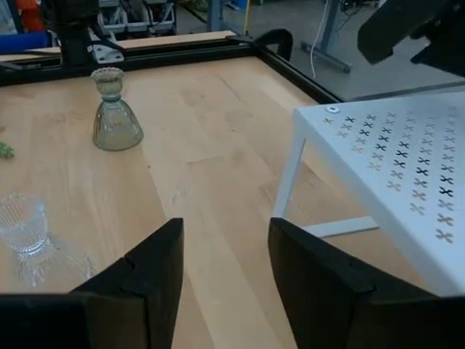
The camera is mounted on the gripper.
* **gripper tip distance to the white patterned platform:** 141 millimeters
